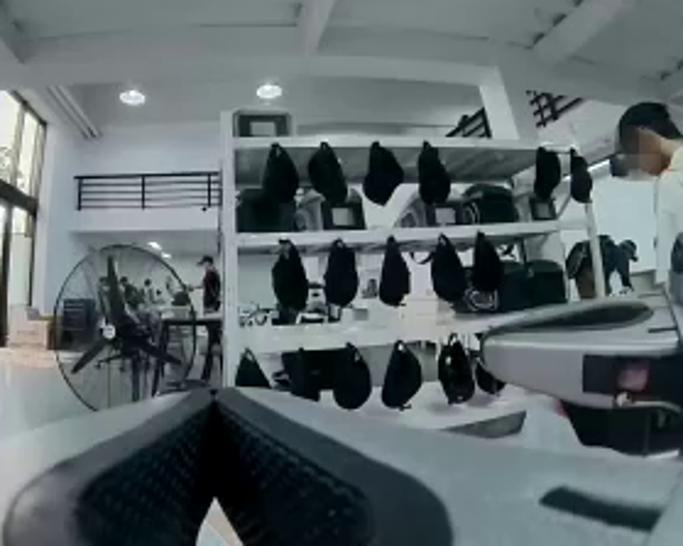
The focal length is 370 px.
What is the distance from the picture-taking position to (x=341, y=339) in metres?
1.568

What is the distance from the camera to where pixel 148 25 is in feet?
5.859

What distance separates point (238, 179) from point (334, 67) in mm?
1156

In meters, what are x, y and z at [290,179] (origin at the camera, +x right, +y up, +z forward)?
(-0.203, 0.387, 1.523)

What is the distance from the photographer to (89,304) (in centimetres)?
147.5

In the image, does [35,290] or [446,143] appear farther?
[35,290]

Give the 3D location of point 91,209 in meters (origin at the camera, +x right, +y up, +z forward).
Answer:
(-4.719, 1.133, 5.925)

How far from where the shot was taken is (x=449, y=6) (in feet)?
7.240

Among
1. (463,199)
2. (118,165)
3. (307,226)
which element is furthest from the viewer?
(118,165)

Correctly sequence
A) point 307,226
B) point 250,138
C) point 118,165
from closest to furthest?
point 250,138, point 307,226, point 118,165

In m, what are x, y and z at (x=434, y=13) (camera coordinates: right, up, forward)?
(0.749, 1.700, 2.261)

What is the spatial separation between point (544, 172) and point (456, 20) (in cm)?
130.0

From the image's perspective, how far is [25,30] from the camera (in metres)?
1.437

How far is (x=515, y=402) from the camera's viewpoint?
1.771 m

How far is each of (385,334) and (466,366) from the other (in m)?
0.410

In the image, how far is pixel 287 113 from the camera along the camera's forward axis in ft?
5.534

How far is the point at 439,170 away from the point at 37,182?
6504 mm

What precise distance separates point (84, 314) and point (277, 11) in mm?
2133

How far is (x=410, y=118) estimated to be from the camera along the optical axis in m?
5.813

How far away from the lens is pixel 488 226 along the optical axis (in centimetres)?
182.6

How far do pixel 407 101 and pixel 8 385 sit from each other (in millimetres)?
6525

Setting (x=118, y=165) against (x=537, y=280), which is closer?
(x=537, y=280)

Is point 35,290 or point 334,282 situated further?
point 35,290
